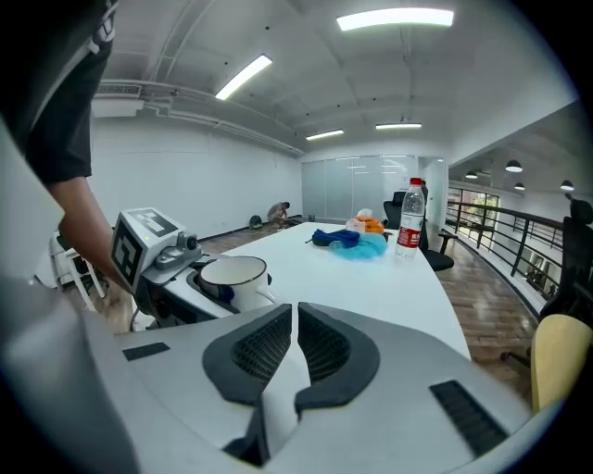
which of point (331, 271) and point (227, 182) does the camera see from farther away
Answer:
Point (227, 182) is further away.
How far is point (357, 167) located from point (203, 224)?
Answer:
Approximately 5.22 m.
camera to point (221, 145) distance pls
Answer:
Somewhere near 3.16 m.
